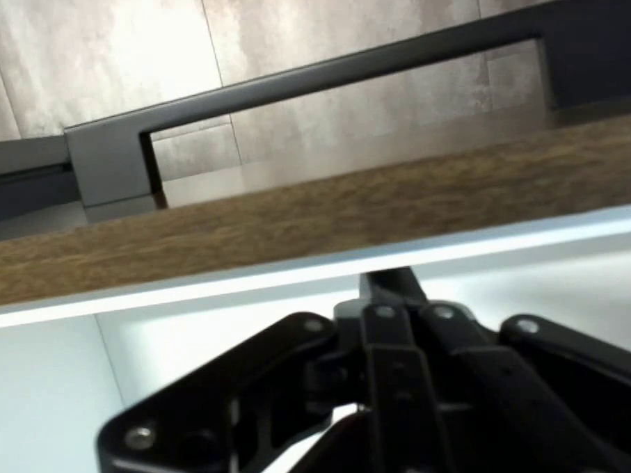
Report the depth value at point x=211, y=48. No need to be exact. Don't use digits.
ninety-five centimetres

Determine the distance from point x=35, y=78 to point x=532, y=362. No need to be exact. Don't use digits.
one hundred sixteen centimetres

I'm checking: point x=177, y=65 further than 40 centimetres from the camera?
yes

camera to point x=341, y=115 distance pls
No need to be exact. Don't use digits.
ninety-four centimetres

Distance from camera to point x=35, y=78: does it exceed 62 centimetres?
yes

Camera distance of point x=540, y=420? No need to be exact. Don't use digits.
eight centimetres

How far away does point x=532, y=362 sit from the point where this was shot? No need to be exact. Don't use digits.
twelve centimetres

